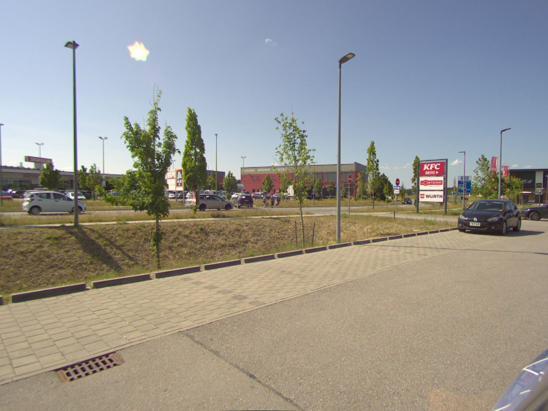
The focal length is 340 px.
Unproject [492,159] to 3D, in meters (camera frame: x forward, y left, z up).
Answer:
(33.44, -20.91, 4.26)

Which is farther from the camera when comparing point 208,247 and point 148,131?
point 208,247

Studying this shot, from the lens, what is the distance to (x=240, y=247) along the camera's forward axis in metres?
16.1

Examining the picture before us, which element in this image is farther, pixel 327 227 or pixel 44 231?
pixel 327 227

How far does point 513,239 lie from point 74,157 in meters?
17.0

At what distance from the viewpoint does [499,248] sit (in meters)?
10.6

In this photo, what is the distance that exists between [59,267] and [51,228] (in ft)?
7.96

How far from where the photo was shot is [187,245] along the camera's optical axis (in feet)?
48.4

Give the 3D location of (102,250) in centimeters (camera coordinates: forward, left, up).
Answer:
(1242, 640, -161)

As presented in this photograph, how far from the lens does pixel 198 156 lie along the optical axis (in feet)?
73.0

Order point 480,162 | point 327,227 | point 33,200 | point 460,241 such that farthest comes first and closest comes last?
point 480,162 > point 33,200 > point 327,227 > point 460,241

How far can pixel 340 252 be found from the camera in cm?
959

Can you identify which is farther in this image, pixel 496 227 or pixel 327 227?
pixel 327 227

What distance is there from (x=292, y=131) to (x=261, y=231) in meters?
5.27

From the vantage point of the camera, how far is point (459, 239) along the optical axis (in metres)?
12.6

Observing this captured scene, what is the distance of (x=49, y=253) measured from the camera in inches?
442

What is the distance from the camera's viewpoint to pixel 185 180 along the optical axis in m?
21.3

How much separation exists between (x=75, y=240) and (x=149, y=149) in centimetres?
466

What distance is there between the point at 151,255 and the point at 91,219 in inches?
218

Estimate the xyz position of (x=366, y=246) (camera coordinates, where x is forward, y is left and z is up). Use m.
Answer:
(10.91, -2.92, -1.23)

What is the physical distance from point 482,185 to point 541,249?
27699mm

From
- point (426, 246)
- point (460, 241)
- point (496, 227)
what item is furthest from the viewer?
point (496, 227)

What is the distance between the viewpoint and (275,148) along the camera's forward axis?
1672cm
